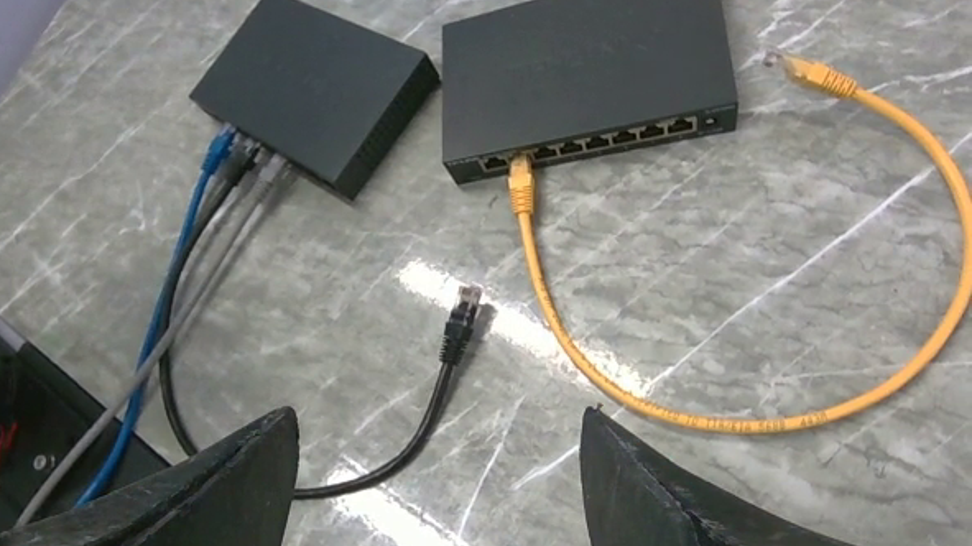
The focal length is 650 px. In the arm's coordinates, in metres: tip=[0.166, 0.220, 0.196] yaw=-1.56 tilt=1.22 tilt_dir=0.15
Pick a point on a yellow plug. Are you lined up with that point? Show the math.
Yellow plug: pixel (520, 173)
Spot straight below the gripper: (587, 496)
Error right in the image ≈ -0.023 m
Error up in the image ≈ 0.174 m
Image right, in the arm's axes = (cos(yaw), sin(yaw)) = (cos(-1.56), sin(-1.56)) = (0.011, -1.000)
Image up, in the arm's axes = (-sin(yaw), cos(yaw)) = (1.000, 0.011)
Move = error right * image right + error up * image up = -0.023 * (0.011, -1.000) + 0.174 * (1.000, 0.011) = (0.174, 0.025) m
Goal = tip + move = (0.166, 0.220) + (0.174, 0.025) = (0.340, 0.245) m
Distance to move = sqrt(0.174^2 + 0.025^2) = 0.176 m
Lined up (within 0.02 m)? 0.176 >= 0.02, so no
